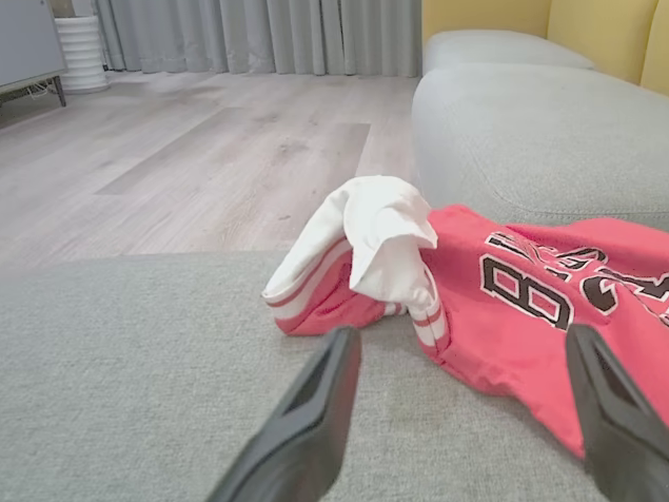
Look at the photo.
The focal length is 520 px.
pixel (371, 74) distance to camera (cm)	356.1
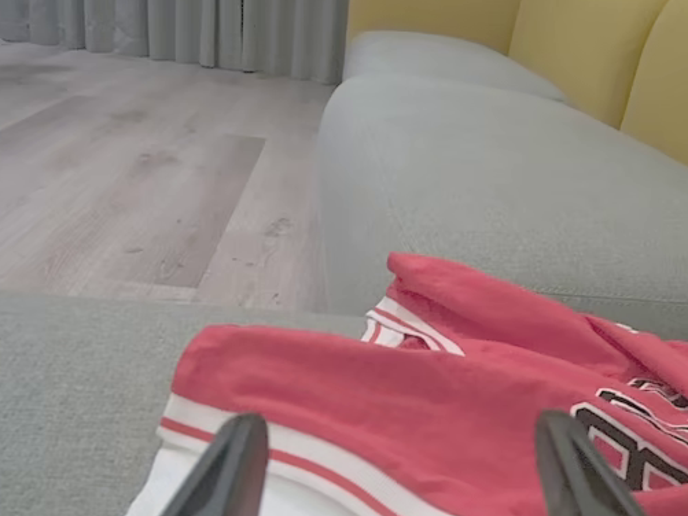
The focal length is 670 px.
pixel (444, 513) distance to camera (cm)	20.7
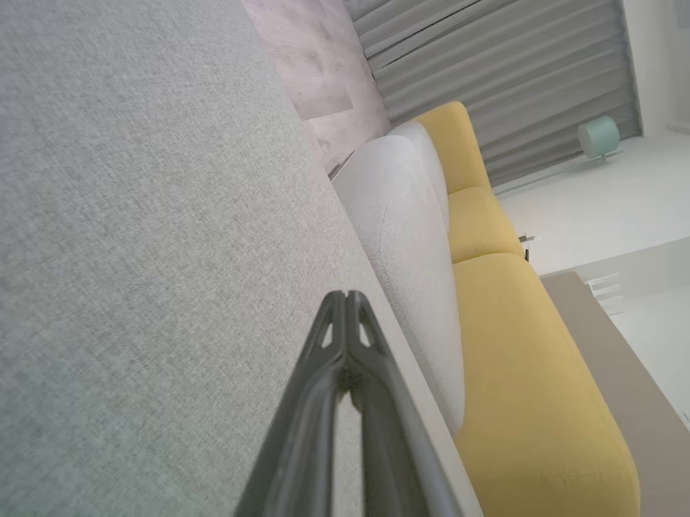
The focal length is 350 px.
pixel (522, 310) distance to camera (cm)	120.1
